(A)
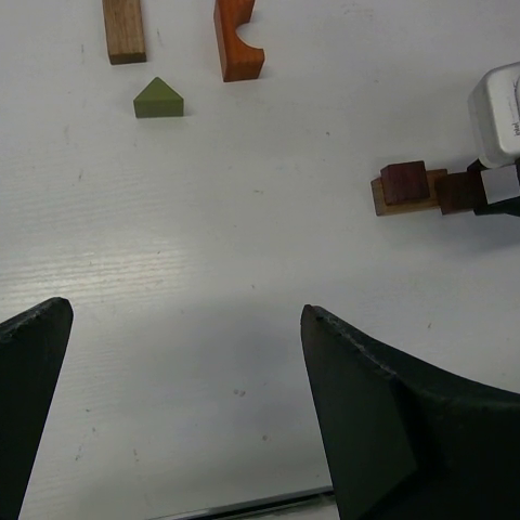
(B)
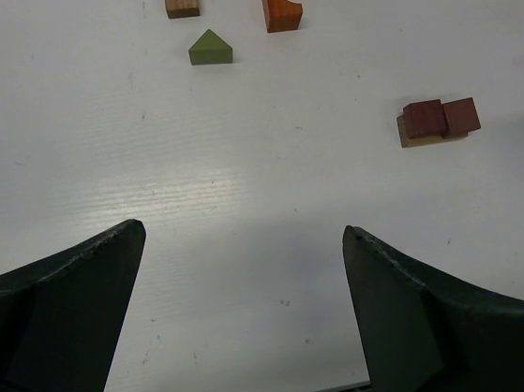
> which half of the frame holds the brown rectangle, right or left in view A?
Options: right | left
left
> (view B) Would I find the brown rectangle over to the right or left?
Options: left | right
left
